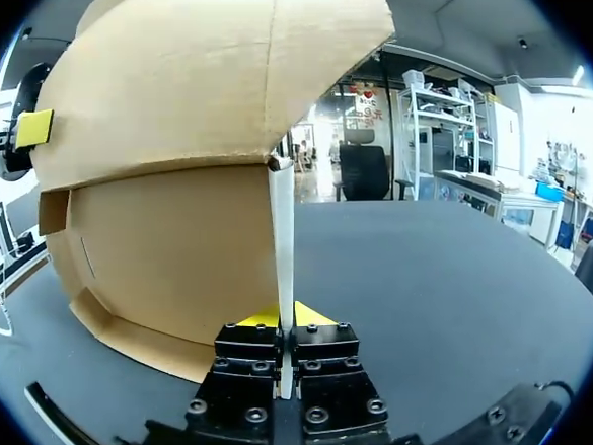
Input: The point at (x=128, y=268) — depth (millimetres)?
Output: 114
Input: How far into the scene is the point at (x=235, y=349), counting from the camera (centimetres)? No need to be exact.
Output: 7
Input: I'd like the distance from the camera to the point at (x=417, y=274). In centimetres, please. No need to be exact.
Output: 22
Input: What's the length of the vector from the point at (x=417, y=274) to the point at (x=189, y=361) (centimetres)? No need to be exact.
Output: 25
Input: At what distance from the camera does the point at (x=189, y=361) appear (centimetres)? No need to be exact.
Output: 12
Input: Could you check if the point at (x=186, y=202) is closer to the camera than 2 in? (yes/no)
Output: No
